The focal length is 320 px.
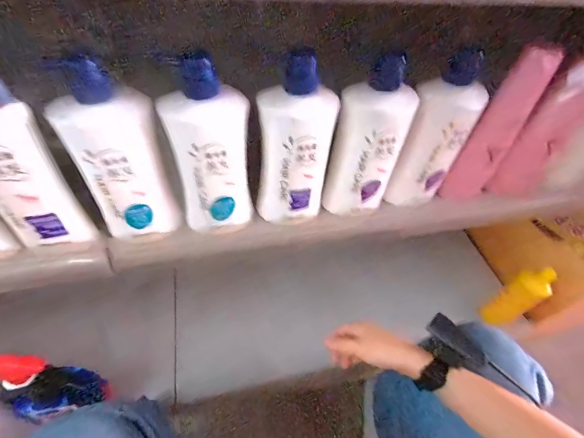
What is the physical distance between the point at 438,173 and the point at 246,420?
700mm

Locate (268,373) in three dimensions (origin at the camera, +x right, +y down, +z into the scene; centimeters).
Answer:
(-5.9, 38.7, 79.6)

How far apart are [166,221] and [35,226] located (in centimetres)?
13.6

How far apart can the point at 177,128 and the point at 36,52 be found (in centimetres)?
11.8

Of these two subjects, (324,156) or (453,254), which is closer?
(324,156)

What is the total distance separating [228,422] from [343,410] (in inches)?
10.77

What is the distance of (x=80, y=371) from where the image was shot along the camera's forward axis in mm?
585

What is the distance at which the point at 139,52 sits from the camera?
0.961 ft

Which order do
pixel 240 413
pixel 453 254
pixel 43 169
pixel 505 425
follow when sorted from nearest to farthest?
1. pixel 43 169
2. pixel 505 425
3. pixel 240 413
4. pixel 453 254

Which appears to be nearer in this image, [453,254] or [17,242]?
[17,242]

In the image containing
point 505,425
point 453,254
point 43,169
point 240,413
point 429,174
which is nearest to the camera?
point 43,169

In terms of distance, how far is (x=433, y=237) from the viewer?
3.607 feet

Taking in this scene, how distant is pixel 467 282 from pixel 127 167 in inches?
43.31

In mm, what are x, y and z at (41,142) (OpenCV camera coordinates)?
(-240, -73, 305)

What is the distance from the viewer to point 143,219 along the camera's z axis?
1.252ft

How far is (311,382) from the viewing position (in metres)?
0.804

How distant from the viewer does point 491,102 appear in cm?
41.3

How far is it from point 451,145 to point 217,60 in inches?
11.74

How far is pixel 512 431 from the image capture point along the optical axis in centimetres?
34.5

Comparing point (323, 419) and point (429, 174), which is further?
point (323, 419)

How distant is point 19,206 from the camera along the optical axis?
33.1 centimetres

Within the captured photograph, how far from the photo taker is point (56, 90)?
280 millimetres

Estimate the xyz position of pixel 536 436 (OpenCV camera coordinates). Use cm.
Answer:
(25.4, 22.6, 33.1)
